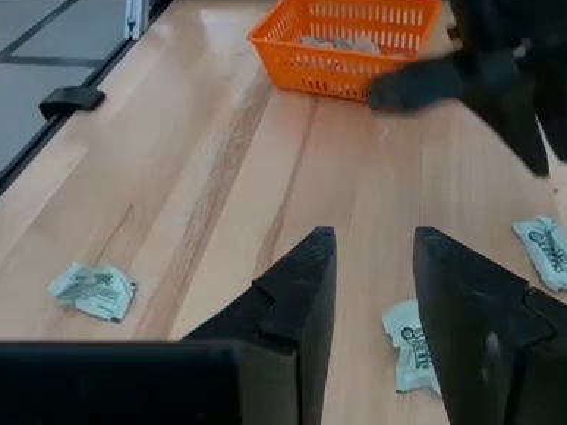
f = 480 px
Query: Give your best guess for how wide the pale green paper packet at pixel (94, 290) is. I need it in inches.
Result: 1.2
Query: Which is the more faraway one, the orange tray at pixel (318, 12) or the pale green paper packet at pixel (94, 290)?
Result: orange tray
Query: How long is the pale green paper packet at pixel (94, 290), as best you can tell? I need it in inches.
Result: 1.8
